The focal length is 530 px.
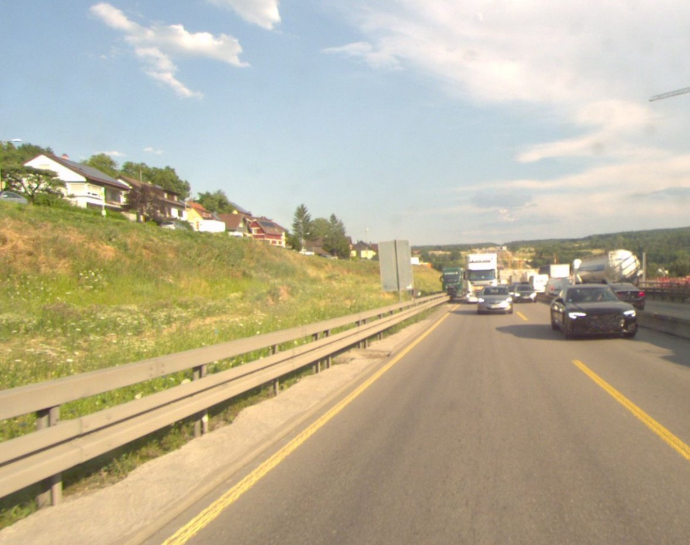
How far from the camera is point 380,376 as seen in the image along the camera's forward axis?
10.1 m

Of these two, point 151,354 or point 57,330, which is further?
point 57,330

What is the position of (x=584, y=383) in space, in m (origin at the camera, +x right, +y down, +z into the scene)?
(3.86, 1.79, 7.81)

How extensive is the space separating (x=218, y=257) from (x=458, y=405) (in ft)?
153

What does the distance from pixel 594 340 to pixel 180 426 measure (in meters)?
11.3

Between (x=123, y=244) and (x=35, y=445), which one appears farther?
(x=123, y=244)

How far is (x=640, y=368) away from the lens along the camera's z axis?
8.66 m

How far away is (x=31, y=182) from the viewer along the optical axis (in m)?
83.0

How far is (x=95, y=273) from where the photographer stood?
3150cm

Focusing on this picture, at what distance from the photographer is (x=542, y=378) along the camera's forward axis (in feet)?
28.1

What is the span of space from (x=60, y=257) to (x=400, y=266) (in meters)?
20.5

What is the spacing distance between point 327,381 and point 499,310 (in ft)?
58.5

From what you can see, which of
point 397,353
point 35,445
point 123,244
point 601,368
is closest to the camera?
point 35,445

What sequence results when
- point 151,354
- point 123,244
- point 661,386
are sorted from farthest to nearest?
point 123,244
point 151,354
point 661,386

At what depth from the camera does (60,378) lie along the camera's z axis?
31.7 feet

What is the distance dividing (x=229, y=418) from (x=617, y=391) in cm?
536

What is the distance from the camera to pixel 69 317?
62.8 ft

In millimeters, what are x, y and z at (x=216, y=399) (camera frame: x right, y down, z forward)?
(-1218, 1341, 6026)

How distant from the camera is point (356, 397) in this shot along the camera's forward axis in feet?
27.3

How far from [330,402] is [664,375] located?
5.46m

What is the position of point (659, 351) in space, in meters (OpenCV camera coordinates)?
(7.03, 1.76, 10.50)

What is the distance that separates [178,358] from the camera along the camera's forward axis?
1119 cm
